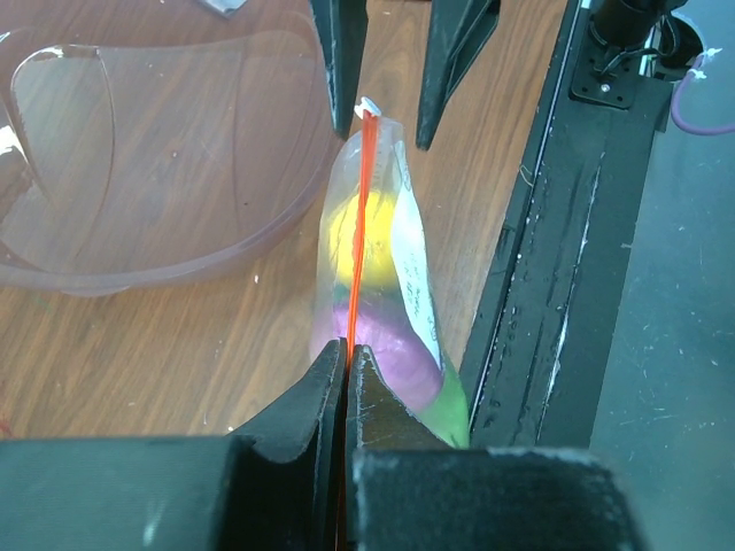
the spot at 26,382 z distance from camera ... 44.8 centimeters
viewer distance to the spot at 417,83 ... 52.0 centimeters
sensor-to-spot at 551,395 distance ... 43.2 centimeters
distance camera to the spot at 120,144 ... 50.5 centimeters
